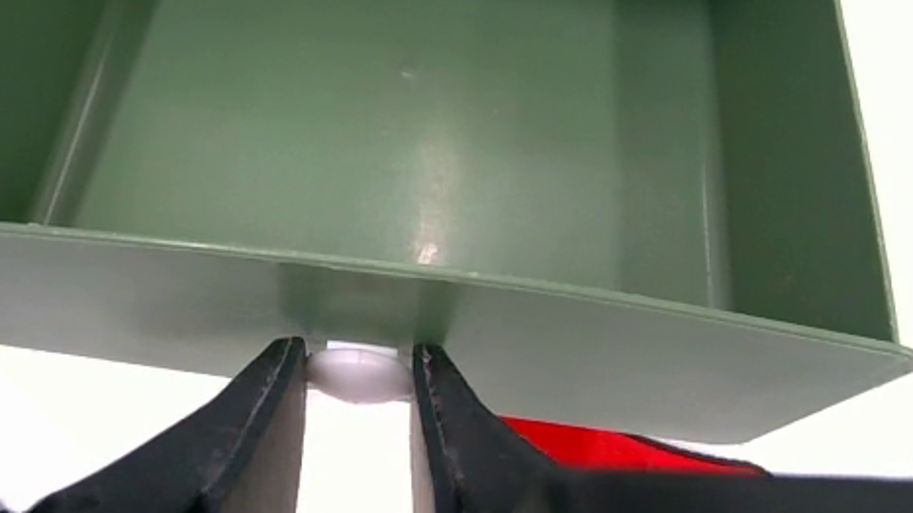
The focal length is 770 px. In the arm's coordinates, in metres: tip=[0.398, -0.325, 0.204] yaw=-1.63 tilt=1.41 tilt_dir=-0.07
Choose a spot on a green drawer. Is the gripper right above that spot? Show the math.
Green drawer: pixel (353, 292)
Going straight down, the gripper lands at: (354, 361)
Offset right in the image ≈ -0.001 m
Offset up in the image ≈ 0.000 m
Image right, in the arm's axes = (cos(yaw), sin(yaw)) = (cos(-1.63), sin(-1.63)) = (-0.059, -0.998)
Image up, in the arm's axes = (-sin(yaw), cos(yaw)) = (0.998, -0.059)
Move = offset right · image right + offset up · image up = -0.001 · (-0.059, -0.998) + 0.000 · (0.998, -0.059) = (0.000, 0.001) m
Goal = tip + move = (0.398, -0.325) + (0.000, 0.001) = (0.398, -0.324) m
Length of the move = √(0.000² + 0.001²) = 0.001 m
Lined up (within 0.02 m)? 0.001 < 0.02, so yes
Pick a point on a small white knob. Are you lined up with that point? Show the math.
Small white knob: pixel (353, 369)
Going straight down, the gripper lands at: (354, 361)
Offset right in the image ≈ 0.000 m
Offset up in the image ≈ -0.007 m
Image right, in the arm's axes = (cos(yaw), sin(yaw)) = (cos(-1.63), sin(-1.63)) = (-0.059, -0.998)
Image up, in the arm's axes = (-sin(yaw), cos(yaw)) = (0.998, -0.059)
Move = offset right · image right + offset up · image up = 0.000 · (-0.059, -0.998) + (-0.007) · (0.998, -0.059) = (-0.007, 0.000) m
Goal = tip + move = (0.398, -0.325) + (-0.007, 0.000) = (0.391, -0.325) m
Length of the move = √((-0.007)² + 0.000²) = 0.007 m
Lined up (within 0.02 m)? 0.007 < 0.02, so yes
